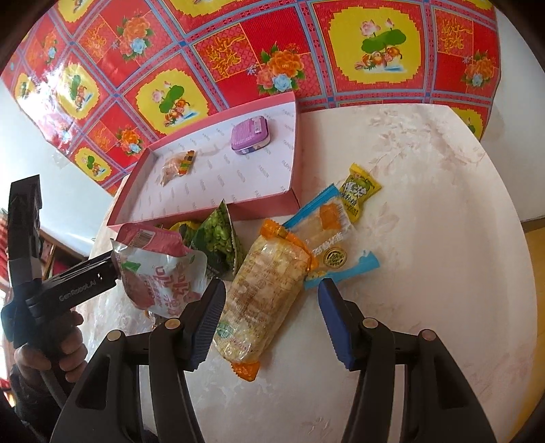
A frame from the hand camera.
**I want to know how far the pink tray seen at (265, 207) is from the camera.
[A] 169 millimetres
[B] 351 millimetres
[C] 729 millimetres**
A

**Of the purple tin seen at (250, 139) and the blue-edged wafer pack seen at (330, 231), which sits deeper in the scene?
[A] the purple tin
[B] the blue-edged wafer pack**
A

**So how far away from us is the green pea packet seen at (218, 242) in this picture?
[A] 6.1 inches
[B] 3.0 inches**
A

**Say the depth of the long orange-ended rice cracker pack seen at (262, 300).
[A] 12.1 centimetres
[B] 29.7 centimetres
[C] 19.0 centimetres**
A

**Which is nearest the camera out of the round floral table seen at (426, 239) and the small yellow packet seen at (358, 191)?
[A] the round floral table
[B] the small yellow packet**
A

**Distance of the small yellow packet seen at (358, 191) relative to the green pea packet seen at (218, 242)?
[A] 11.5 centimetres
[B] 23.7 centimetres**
A

